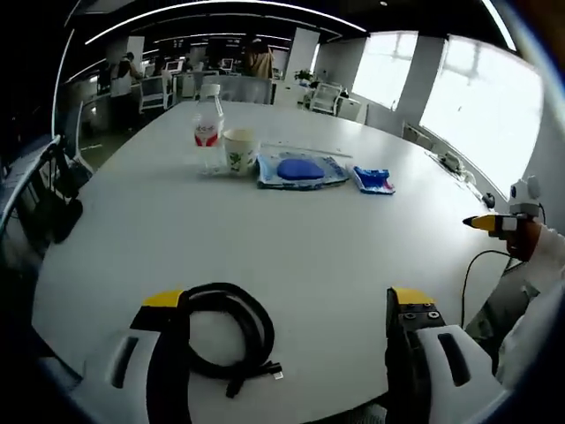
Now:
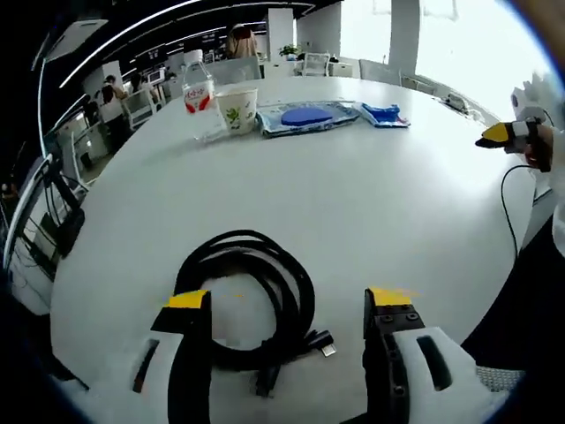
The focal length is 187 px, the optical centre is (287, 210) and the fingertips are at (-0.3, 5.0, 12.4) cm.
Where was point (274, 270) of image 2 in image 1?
[247, 313]
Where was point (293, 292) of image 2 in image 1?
[259, 331]
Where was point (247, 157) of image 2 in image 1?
[240, 205]
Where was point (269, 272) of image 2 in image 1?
[243, 314]
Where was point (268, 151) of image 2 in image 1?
[259, 202]
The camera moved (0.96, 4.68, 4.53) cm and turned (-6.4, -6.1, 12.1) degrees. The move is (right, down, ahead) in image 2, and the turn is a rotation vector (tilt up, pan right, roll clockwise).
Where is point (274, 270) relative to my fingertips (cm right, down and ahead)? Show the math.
Same point in image 1: (247, 313)
Lens distortion: too large to triangulate
Estimated depth ≈ 13.5 cm
Right of the camera ≈ -1.0 cm
Down from the camera ≈ 4.5 cm
From the fingertips = (right, down, depth) − fingertips = (-1.0, 4.5, 13.5) − (-0.3, 5.0, 12.4) = (-0.7, -0.5, 1.1) cm
Between the fingers? maybe
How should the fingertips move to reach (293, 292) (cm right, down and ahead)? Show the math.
Same point in image 1: (259, 331)
Lens distortion: too large to triangulate
Estimated depth ≈ 12.9 cm
Right of the camera ≈ 0.4 cm
Down from the camera ≈ 6.1 cm
From the fingertips = (right, down, depth) − fingertips = (0.4, 6.1, 12.9) − (-0.3, 5.0, 12.4) = (0.7, 1.1, 0.5) cm
Between the fingers? maybe
